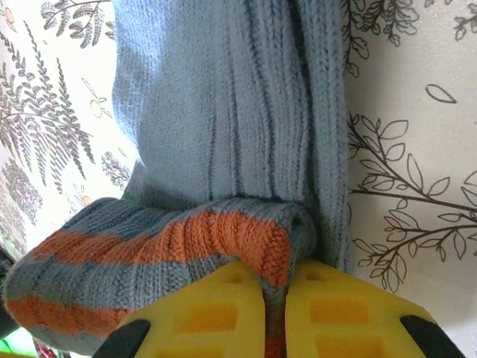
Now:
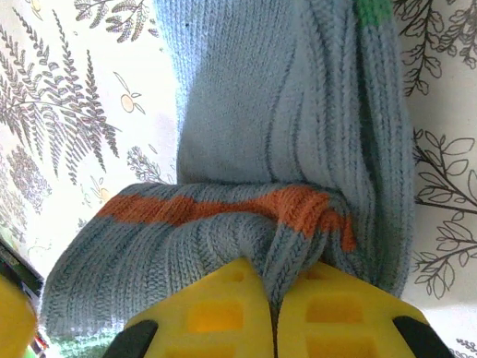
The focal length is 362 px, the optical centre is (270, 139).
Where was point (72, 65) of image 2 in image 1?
[46, 74]
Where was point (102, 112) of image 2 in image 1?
[76, 119]
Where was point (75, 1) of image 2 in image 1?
[41, 10]
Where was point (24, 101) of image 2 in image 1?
[10, 113]
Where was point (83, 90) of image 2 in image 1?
[58, 99]
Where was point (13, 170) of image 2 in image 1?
[8, 182]
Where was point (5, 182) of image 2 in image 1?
[4, 195]
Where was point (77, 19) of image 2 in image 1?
[44, 28]
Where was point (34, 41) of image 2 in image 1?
[12, 54]
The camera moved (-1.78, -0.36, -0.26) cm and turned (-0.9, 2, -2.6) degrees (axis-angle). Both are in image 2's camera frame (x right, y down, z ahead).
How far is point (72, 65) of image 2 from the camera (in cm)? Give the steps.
Same point in image 1: (46, 74)
Lens distortion: small
Corrected for the turn = (46, 74) rotated by (0.9, -2, 2.6) degrees = (31, 56)
Disparity in x = 31 - 72 = -41 px
Pixels from centre = 31 - 270 = -239 px
Depth = (focal length * move right - pixels from centre * move ahead) / disparity = (362 * (-1.78) - (-239) * (-0.26)) / (-41) = (-644.36 - 62.14) / (-41) = -706.5 / (-41) = 17.2 cm
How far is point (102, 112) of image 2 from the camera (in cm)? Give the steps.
Same point in image 1: (76, 119)
Lens distortion: small
Corrected for the turn = (76, 119) rotated by (0.9, -2, 2.6) degrees = (60, 104)
Disparity in x = 60 - 102 = -42 px
Pixels from centre = 60 - 270 = -210 px
Depth = (focal length * move right - pixels from centre * move ahead) / disparity = (362 * (-1.78) - (-210) * (-0.26)) / (-42) = (-644.36 - 54.6) / (-42) = -698.96 / (-42) = 16.6 cm
